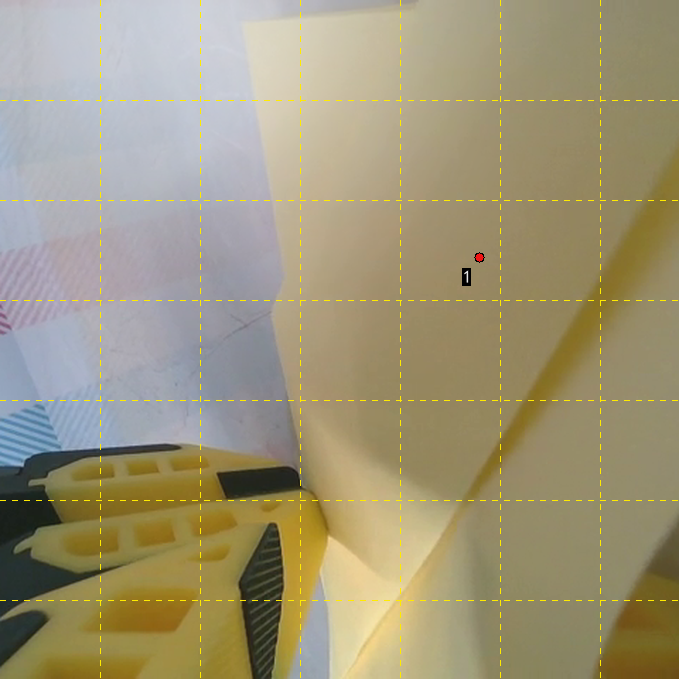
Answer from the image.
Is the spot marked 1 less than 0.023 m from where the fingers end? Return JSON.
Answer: {"result": false}
